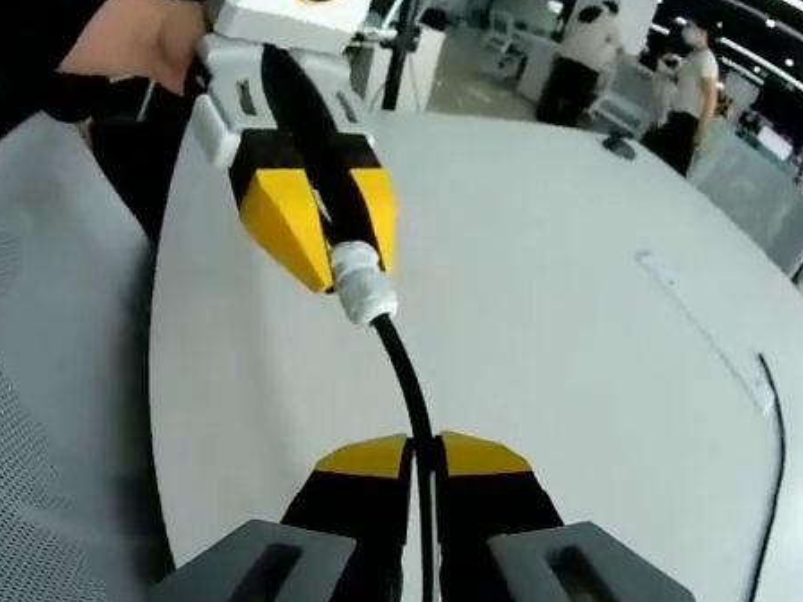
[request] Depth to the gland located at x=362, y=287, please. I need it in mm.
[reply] 133 millimeters
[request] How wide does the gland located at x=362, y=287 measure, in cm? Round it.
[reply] 2 centimeters
